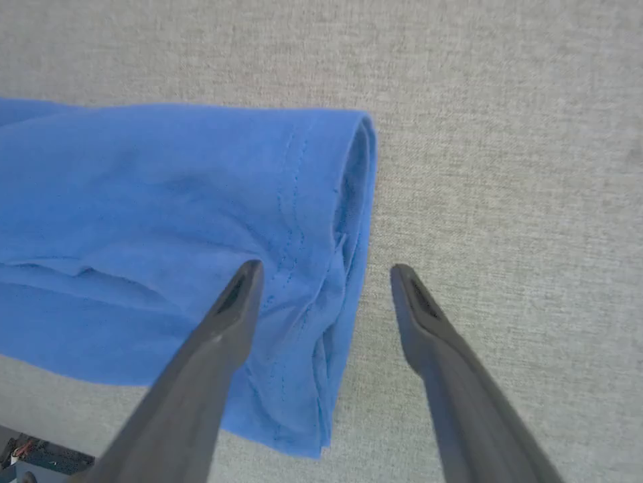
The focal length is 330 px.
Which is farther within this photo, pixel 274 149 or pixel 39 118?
pixel 39 118

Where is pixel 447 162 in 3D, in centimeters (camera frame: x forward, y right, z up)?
(12.6, 4.8, 3.0)

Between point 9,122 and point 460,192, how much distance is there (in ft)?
0.655

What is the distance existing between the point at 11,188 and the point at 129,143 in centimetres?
6.0

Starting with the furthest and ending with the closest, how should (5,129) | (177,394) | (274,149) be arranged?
(5,129), (274,149), (177,394)

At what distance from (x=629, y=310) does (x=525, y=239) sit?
45 millimetres

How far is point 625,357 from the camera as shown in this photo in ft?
0.395

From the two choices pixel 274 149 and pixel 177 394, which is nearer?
pixel 177 394

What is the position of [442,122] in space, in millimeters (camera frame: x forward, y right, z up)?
(125, 46, 45)

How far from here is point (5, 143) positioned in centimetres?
12.7

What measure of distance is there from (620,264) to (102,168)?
0.645ft

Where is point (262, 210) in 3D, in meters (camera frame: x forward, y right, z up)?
(0.116, -0.021, 0.011)

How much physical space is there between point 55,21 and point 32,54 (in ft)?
0.065

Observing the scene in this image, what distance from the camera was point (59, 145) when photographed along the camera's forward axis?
12.5cm

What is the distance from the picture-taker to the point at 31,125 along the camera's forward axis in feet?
0.421

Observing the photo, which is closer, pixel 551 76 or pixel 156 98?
pixel 551 76

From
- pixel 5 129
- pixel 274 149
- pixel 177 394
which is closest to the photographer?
pixel 177 394

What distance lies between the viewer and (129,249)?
0.133 m

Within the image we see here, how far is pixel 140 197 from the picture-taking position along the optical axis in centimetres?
12.8

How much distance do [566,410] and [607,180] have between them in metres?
0.088

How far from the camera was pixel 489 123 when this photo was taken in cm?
12.3

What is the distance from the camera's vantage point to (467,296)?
128 mm

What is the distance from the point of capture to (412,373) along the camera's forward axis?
0.440 feet
